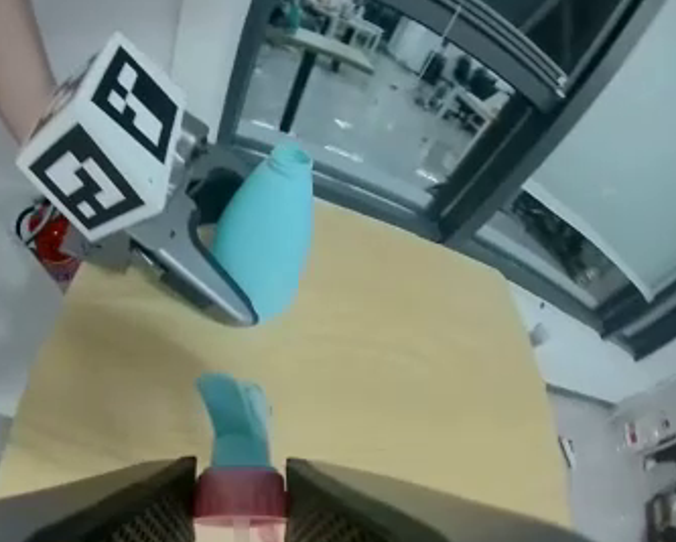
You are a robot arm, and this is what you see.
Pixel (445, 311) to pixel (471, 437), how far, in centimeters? Roughly 15.3 centimeters
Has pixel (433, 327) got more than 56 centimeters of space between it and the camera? Nope
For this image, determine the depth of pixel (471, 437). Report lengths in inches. Roughly 11.6 inches
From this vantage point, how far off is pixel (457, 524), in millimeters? Roughly 56 millimeters
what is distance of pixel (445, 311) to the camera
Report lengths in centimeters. Roughly 39.4 centimeters
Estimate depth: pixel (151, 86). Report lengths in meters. Roughly 0.137 meters
